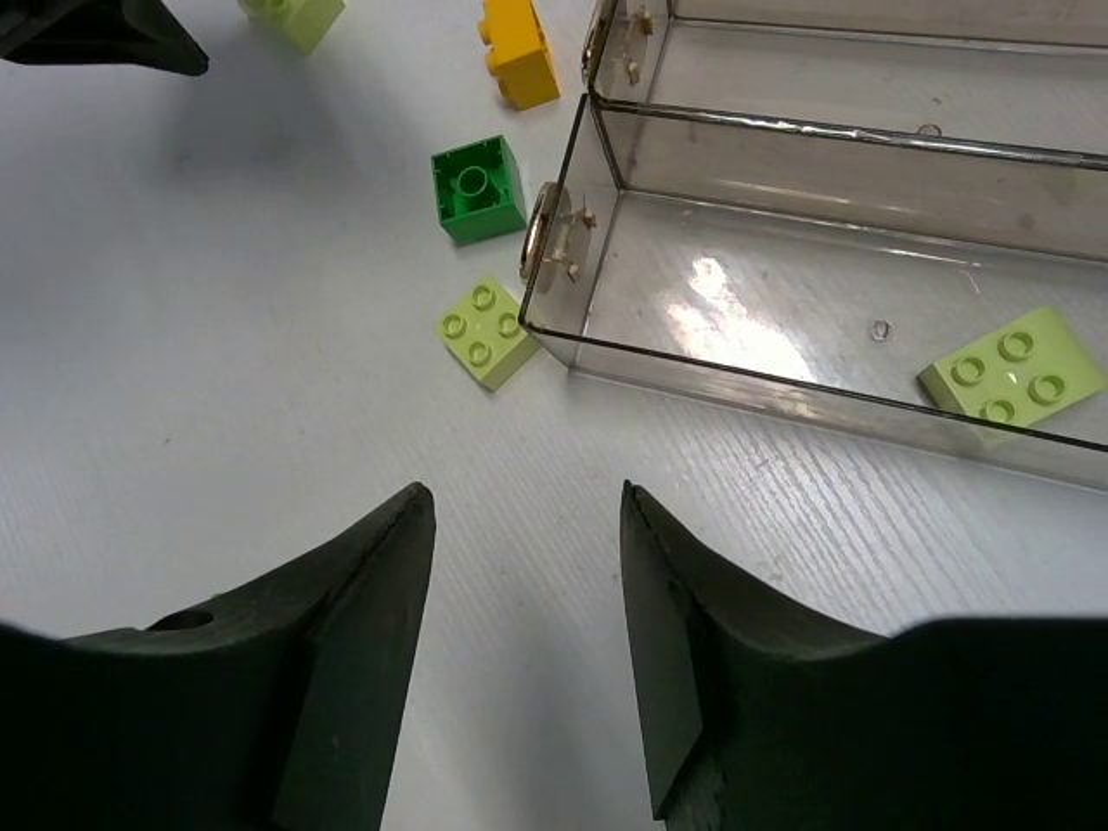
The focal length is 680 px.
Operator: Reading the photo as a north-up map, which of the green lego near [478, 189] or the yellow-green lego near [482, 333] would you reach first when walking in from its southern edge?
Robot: The yellow-green lego.
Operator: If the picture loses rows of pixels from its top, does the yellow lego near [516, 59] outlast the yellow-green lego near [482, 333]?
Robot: No.
